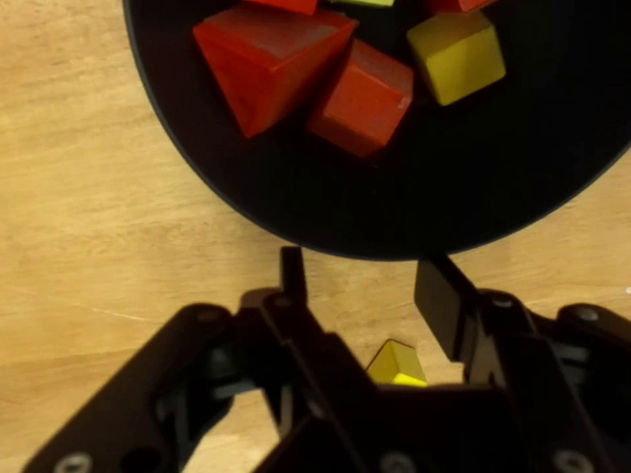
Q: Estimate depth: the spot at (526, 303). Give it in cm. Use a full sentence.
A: Looking through the camera, the spot at (526, 303) is about 27.3 cm away.
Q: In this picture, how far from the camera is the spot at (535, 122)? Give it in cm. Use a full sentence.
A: The distance from the camera to the spot at (535, 122) is 19.5 cm.
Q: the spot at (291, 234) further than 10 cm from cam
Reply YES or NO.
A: YES
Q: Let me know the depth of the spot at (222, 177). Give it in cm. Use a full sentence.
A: The estimated depth of the spot at (222, 177) from the camera is 16.7 cm.
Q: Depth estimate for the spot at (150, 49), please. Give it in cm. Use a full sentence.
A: The spot at (150, 49) has a depth from the camera of 14.6 cm.
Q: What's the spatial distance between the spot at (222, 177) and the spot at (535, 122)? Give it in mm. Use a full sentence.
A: Taking depth into account, the spot at (222, 177) and the spot at (535, 122) are 124 mm apart.
